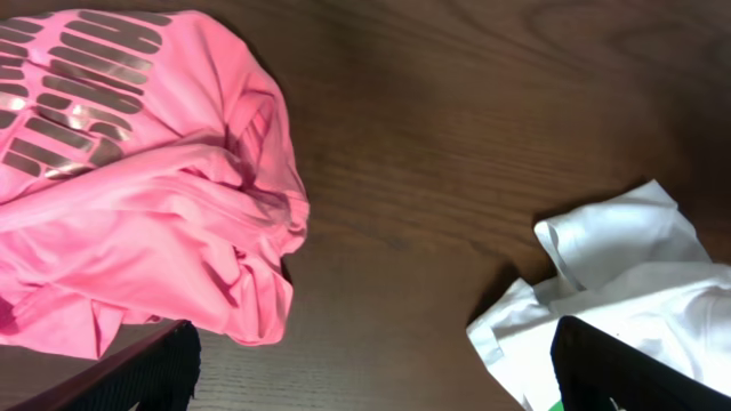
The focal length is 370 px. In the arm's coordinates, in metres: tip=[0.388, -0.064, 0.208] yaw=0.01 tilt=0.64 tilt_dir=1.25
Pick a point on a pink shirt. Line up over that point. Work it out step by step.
Pink shirt: pixel (155, 207)
Spot straight below the gripper: (303, 282)
Error right in the picture ~ -0.099 m
Error up in the picture ~ 0.051 m
Picture right, in the arm's axes = (cos(yaw), sin(yaw)) = (cos(0.01), sin(0.01)) = (1.000, 0.010)
Picture up, in the arm's axes = (-sin(yaw), cos(yaw)) = (-0.010, 1.000)
Move = error right * picture right + error up * picture up = -0.099 * (1.000, 0.010) + 0.051 * (-0.010, 1.000) = (-0.100, 0.050) m
New position = tip + move = (0.388, -0.064) + (-0.100, 0.050) = (0.288, -0.014) m
Length of the move = sqrt((-0.100)**2 + 0.050**2) = 0.112 m
Lined up before the move (within 0.02 m)? 0.112 >= 0.02, so no
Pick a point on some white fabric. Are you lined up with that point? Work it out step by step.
White fabric: pixel (641, 284)
Spot straight below the gripper: (303, 282)
Error right in the picture ~ 0.286 m
Error up in the picture ~ -0.001 m
Picture right, in the arm's axes = (cos(yaw), sin(yaw)) = (cos(0.01), sin(0.01)) = (1.000, 0.010)
Picture up, in the arm's axes = (-sin(yaw), cos(yaw)) = (-0.010, 1.000)
Move = error right * picture right + error up * picture up = 0.286 * (1.000, 0.010) + (-0.001) * (-0.010, 1.000) = (0.286, 0.002) m
New position = tip + move = (0.388, -0.064) + (0.286, 0.002) = (0.674, -0.062) m
Length of the move = sqrt(0.286**2 + 0.002**2) = 0.286 m
Lined up (within 0.02 m)? 0.286 >= 0.02, so no
